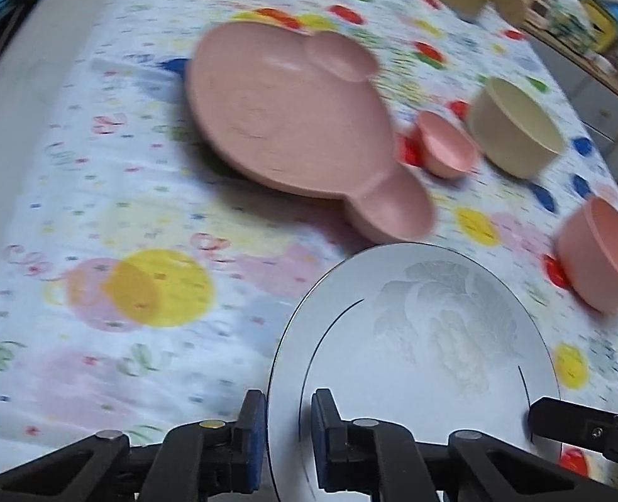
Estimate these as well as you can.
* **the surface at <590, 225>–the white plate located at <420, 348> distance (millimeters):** 274
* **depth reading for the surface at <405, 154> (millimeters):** 382
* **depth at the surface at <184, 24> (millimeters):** 370
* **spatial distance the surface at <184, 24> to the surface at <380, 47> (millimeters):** 222
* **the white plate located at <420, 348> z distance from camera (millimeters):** 184
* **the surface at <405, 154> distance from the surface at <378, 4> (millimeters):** 324
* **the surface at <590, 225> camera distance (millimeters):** 359
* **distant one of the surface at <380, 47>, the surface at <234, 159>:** surface at <380, 47>
